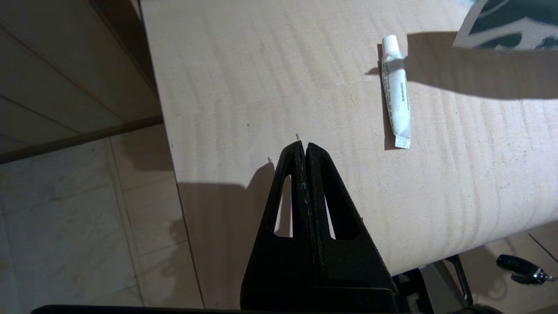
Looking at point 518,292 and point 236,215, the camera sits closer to point 236,215.
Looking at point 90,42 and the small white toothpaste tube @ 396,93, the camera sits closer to the small white toothpaste tube @ 396,93.
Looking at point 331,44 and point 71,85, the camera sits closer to point 331,44.
